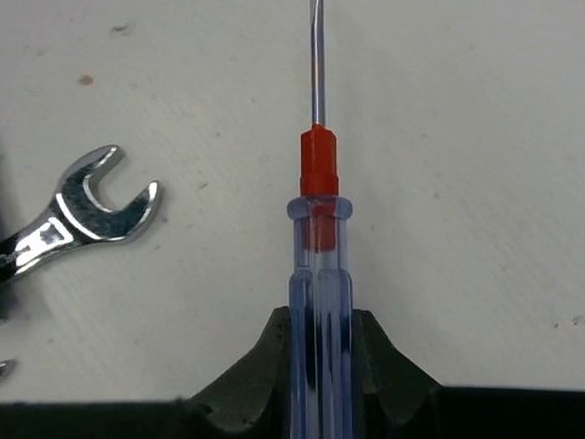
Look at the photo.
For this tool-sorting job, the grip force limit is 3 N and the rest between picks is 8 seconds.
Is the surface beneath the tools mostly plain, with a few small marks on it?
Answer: Yes, it is mostly plain with a few small specks and marks.
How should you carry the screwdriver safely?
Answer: By the handle, tip away from people.
how far between pixel (239, 101) and the blue-and-red screwdriver located at (319, 255)
Answer: 9.0 centimetres
The blue-and-red screwdriver located at (319, 255) further away than pixel (239, 300)?
Answer: no
Depth reading at pixel (355, 86)?
Answer: 20.1 centimetres
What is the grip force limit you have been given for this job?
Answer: The grip force limit is 3 N.
Between pixel (350, 87) and pixel (219, 361), how far is it?
Answer: 12.2 centimetres
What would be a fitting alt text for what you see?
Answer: A screwdriver with a see-through handle sits between dark gripper fingers over a pale surface, with a shiny wrench to the left.
